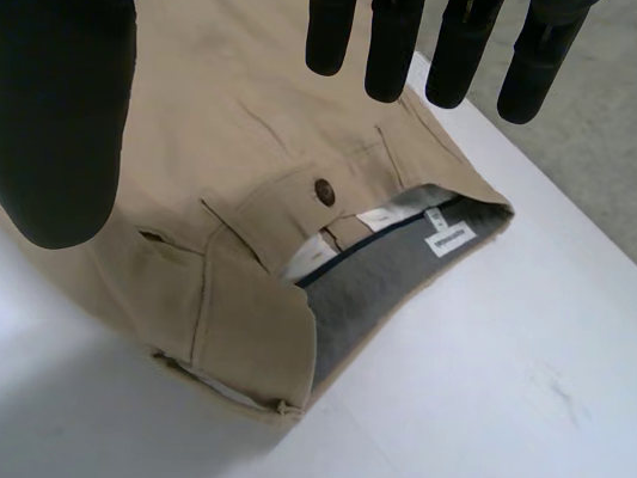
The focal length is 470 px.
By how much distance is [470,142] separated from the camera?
0.54m

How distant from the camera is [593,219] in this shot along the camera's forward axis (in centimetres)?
64.4

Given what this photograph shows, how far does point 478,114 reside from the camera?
0.62m

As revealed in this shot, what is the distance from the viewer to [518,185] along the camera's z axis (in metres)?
0.54

